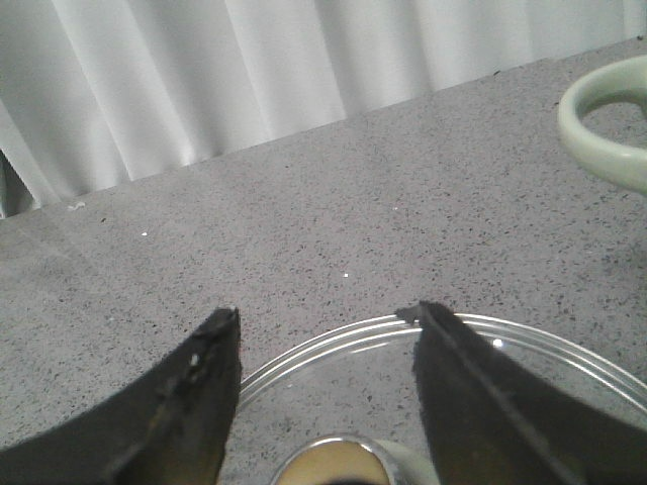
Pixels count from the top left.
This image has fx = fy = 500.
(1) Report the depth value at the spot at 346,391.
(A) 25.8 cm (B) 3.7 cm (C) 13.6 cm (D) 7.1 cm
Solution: A
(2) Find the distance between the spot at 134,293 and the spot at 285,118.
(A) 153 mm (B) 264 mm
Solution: B
